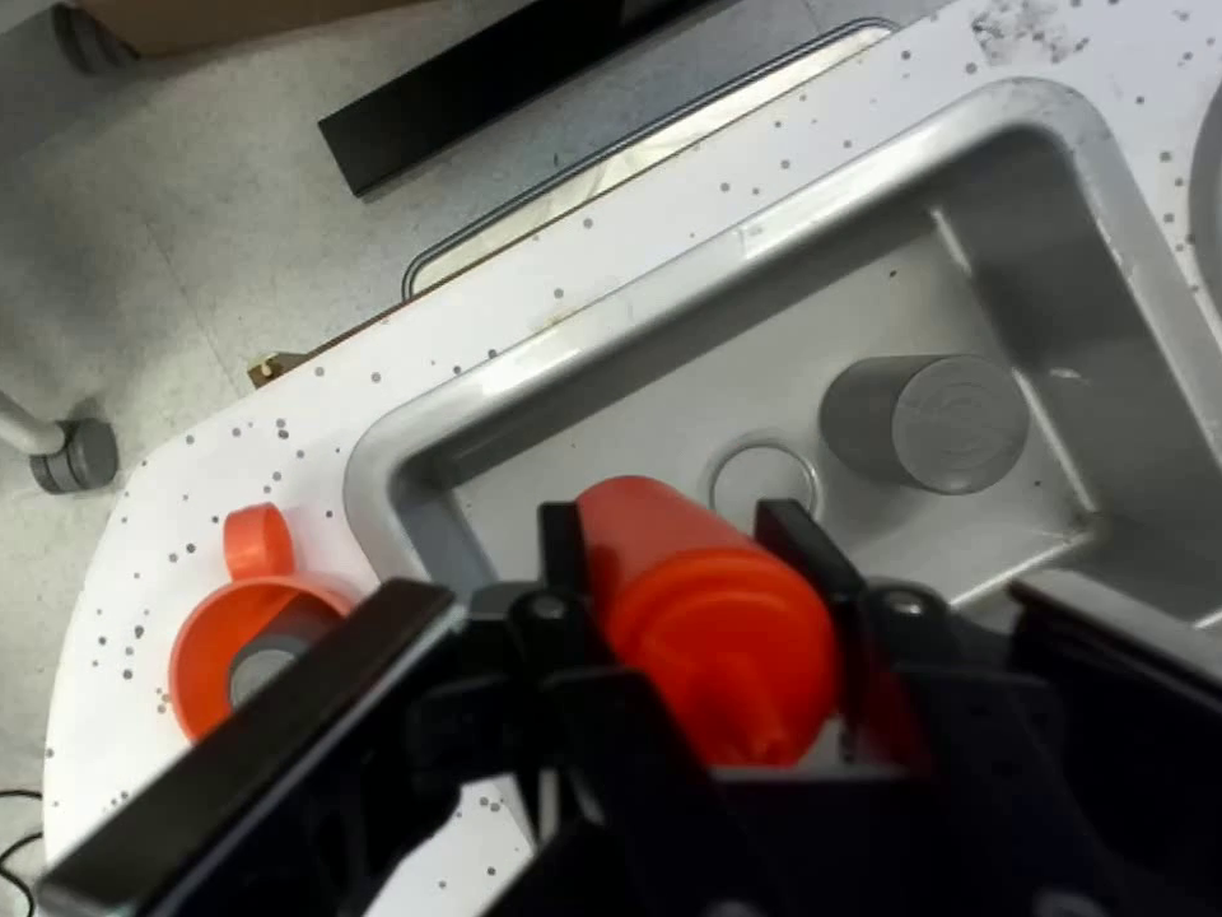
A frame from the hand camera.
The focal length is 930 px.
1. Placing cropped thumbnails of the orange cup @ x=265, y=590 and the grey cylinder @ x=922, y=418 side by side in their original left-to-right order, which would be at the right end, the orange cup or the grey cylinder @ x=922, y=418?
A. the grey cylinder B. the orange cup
A
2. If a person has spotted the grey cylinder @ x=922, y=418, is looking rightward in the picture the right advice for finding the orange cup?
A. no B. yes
A
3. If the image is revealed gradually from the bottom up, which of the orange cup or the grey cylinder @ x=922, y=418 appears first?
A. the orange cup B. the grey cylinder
A
